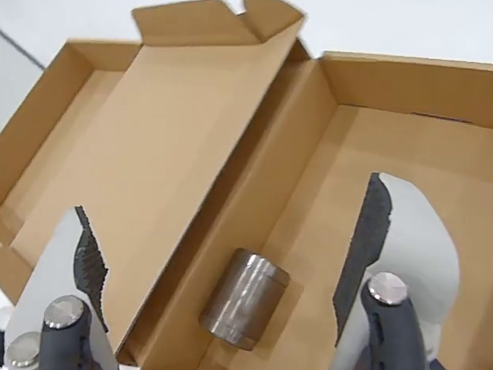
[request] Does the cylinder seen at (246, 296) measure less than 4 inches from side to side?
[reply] yes
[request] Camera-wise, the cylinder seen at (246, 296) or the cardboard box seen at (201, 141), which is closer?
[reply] The cylinder sits closer.
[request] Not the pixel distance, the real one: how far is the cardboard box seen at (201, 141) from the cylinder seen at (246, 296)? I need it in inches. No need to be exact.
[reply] About 6 inches, straight-line.
